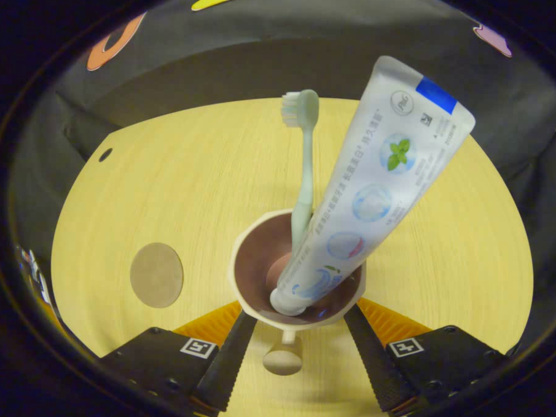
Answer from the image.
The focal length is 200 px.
Relative to the camera, pixel (448, 265) sits at a depth of 16.6 cm.
From where the picture was taken, pixel (206, 99) is about 40.0 cm away.
The photo places pixel (190, 143) at a depth of 32.8 cm.
The camera's distance to pixel (239, 91) comes out to 38.0 cm.
